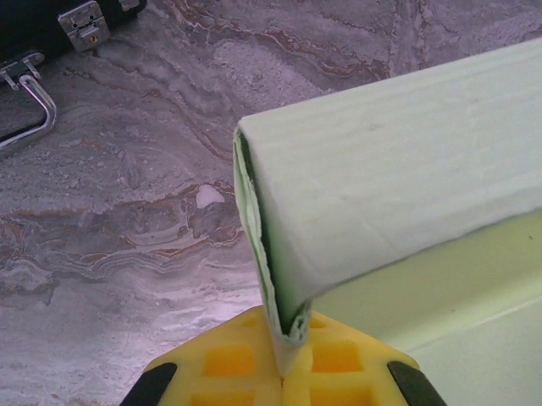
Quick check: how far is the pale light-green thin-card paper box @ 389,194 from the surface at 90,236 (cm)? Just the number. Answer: 24.2
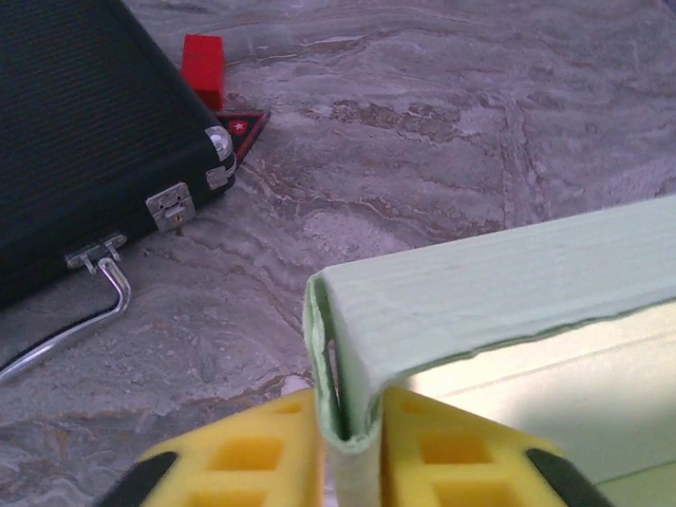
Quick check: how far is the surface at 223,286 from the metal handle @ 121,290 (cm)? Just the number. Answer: 6.2
